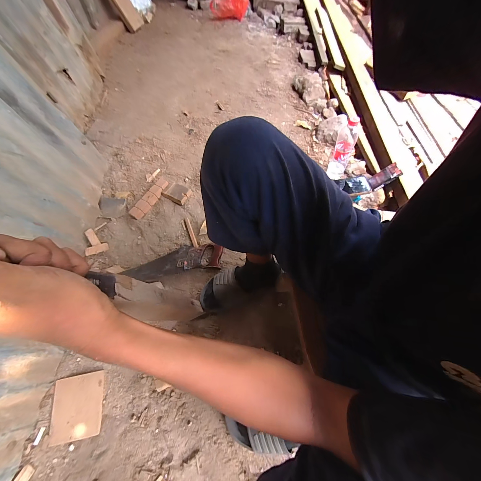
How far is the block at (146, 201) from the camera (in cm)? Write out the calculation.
Endpoints: (167, 180), (132, 217)
True size ≈ 19.8 cm
Apparent size = √((167 - 132)² + (217 - 180)²) = 51 px
Focal length ≈ 210 px
Distance from the camera = focal length · true size / apparent size = 210 · 19.8 / 51 = 81.5 cm
